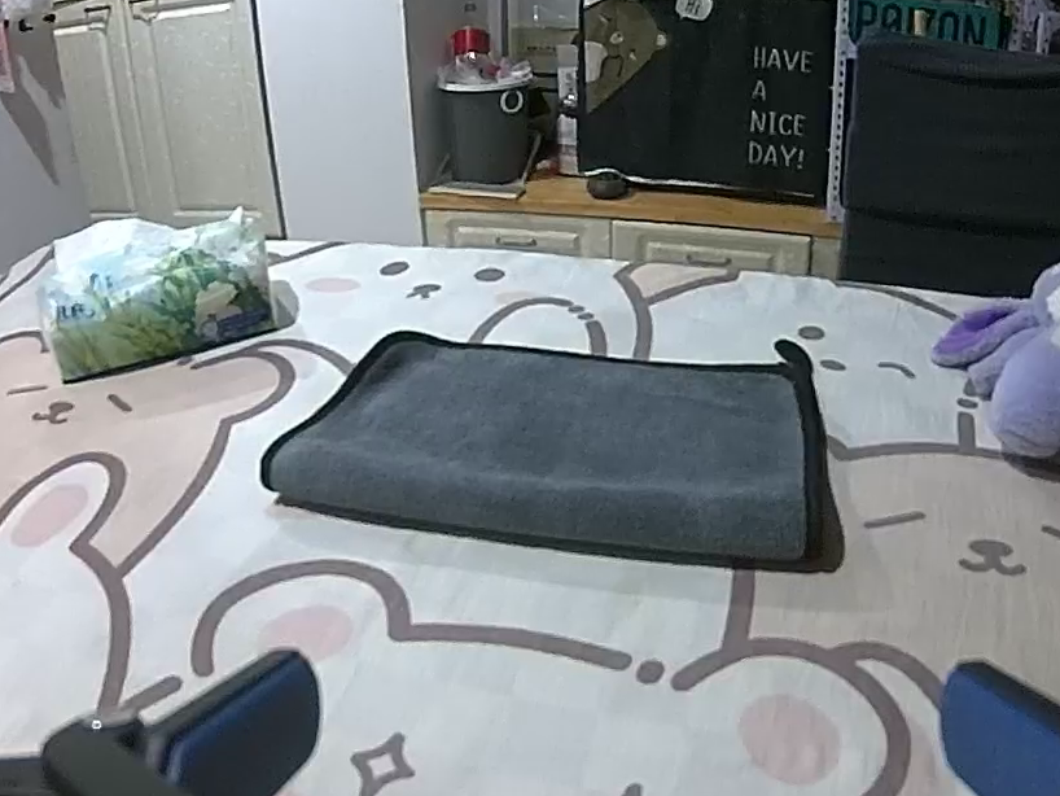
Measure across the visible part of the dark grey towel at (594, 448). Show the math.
Real span ~ 30.6 cm
Edge pixels: (279, 440), (825, 455)
Apparent span = sqrt((825 - 279)**2 + (455 - 440)**2) = 546 px
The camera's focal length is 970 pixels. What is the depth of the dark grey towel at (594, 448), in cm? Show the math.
Distance = focal length * real span / apparent span = 970 * 30.6 / 546 = 54.4 cm
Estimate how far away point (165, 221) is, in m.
2.629
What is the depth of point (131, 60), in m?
2.331
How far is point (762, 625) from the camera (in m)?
0.444
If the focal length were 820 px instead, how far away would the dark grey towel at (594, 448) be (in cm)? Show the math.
Distance = focal length * real span / apparent span = 820 * 30.6 / 546 = 46.0 cm
